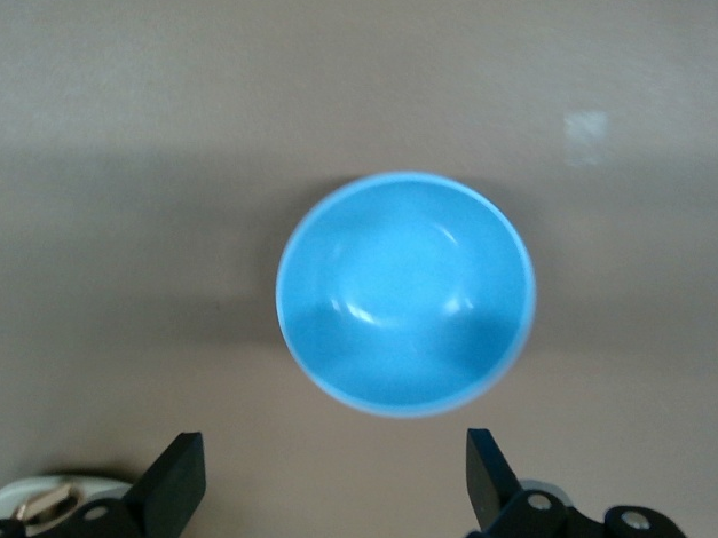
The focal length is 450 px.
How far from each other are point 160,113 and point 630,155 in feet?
0.924

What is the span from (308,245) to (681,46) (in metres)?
0.237

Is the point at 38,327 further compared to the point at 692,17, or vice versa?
the point at 38,327

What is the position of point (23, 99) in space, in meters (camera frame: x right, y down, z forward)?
(-0.198, -0.100, 0.264)

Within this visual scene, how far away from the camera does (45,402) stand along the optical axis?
321mm

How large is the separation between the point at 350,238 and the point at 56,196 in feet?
0.616

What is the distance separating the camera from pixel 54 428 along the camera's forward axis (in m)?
0.327

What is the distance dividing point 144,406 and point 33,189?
0.534ft

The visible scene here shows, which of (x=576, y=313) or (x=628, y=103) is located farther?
(x=576, y=313)

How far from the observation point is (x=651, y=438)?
0.317 meters

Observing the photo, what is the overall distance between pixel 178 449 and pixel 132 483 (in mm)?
262

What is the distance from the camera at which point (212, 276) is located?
29.1 centimetres

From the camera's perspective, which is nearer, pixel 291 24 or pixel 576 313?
pixel 291 24

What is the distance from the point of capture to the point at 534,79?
25.3 centimetres

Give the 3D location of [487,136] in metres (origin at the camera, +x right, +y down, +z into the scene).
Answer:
(0.076, -0.079, 0.262)

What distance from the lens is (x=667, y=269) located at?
28.2cm

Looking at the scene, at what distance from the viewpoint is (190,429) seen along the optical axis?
32.5cm

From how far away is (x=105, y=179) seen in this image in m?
0.275

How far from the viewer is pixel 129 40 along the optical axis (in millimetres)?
253

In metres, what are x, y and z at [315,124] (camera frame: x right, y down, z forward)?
(-0.026, -0.086, 0.263)

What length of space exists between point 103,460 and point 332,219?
0.266 metres
